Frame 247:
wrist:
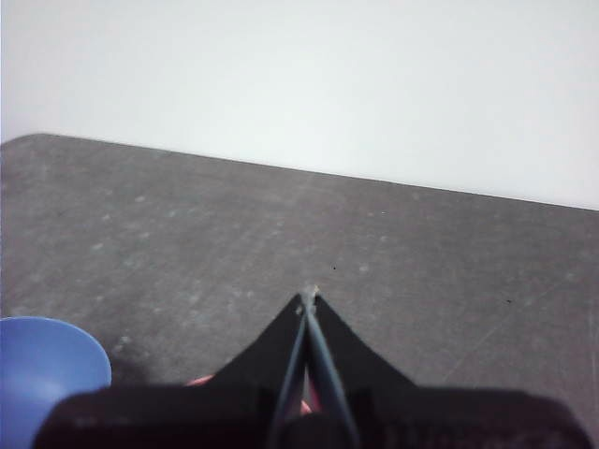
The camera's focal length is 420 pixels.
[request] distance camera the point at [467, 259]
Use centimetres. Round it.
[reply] 60 cm
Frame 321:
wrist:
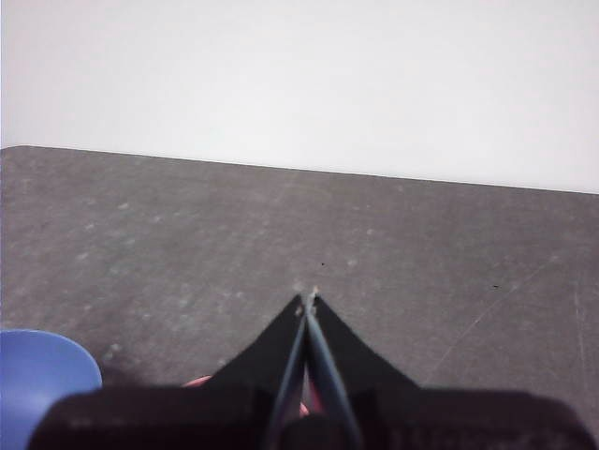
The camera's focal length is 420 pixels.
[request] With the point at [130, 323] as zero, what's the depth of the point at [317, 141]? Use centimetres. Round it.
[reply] 31 cm
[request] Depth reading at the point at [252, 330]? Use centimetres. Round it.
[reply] 48 cm
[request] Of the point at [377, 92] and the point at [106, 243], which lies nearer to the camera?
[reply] the point at [106, 243]
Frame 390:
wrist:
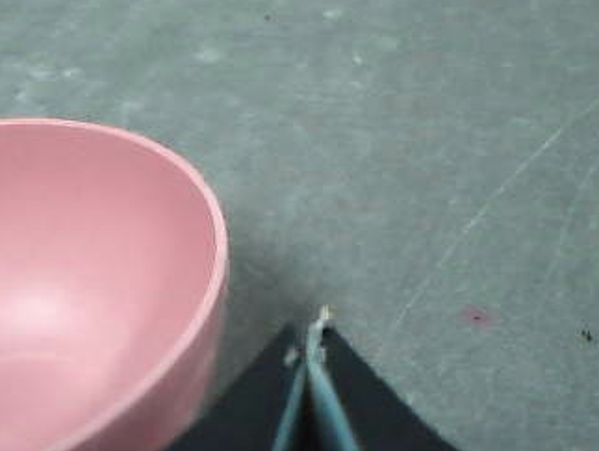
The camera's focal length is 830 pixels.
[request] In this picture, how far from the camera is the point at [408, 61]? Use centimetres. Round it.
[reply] 45 cm
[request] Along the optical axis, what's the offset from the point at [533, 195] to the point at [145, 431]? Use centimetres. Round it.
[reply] -17 cm
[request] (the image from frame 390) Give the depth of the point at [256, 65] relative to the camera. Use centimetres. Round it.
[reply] 45 cm
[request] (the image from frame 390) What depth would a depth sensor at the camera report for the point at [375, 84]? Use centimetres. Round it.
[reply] 43 cm
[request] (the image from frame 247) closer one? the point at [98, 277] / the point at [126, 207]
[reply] the point at [98, 277]
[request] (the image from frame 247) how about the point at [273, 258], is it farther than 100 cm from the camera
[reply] no
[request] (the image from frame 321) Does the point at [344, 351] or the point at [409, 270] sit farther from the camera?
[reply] the point at [409, 270]
